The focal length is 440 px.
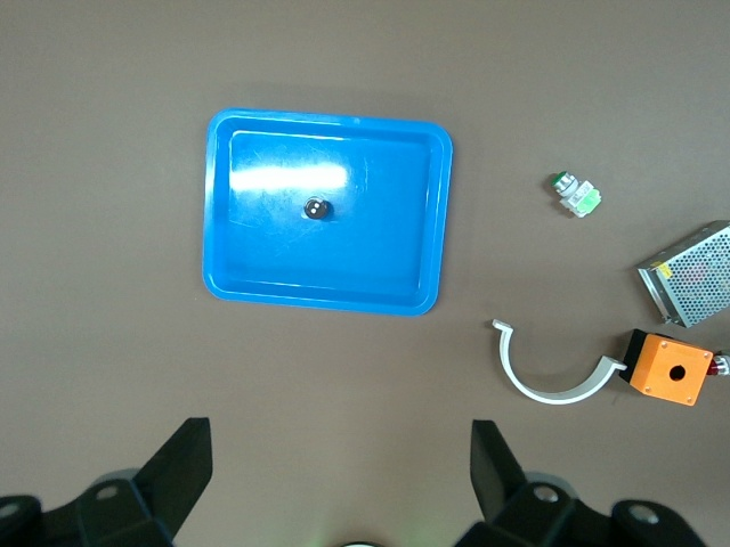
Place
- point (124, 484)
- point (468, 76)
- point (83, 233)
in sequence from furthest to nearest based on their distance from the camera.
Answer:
point (83, 233), point (468, 76), point (124, 484)

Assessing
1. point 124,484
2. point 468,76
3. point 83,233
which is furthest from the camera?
point 83,233

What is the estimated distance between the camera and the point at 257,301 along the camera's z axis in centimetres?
62.6

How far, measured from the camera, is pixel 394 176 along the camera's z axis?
2.036 feet

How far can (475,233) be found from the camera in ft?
2.06

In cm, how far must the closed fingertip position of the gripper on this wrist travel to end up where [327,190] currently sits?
50.1

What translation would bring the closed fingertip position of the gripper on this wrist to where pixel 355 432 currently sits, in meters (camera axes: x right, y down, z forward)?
(-0.010, 0.174, 0.512)

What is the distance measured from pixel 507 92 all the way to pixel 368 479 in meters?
0.60

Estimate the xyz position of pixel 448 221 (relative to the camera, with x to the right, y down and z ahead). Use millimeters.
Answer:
(114, -81, 628)

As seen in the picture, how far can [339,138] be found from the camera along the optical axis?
0.62 m

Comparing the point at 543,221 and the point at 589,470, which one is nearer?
the point at 543,221

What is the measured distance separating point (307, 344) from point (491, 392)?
0.28 meters

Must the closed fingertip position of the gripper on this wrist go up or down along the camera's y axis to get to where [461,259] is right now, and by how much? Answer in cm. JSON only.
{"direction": "up", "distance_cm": 9.0}

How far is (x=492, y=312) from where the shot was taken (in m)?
0.64

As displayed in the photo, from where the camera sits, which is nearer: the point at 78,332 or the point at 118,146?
the point at 118,146

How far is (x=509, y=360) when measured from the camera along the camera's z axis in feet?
2.14

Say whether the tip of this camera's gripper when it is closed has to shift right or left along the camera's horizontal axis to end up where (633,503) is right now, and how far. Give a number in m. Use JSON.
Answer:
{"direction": "right", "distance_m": 0.071}

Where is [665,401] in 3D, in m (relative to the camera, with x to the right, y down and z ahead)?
(0.442, 0.184, 0.652)

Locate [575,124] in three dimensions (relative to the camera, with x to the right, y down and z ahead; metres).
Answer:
(0.284, -0.211, 0.602)

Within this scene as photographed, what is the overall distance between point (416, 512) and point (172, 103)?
2.337 ft

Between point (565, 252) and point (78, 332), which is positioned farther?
point (78, 332)

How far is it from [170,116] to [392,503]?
0.67 m

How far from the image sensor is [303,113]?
58.8 centimetres

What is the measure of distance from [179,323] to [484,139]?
0.52m

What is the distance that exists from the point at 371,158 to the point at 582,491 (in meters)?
0.60

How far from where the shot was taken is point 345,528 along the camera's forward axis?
70.0cm

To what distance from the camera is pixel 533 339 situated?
2.122 ft
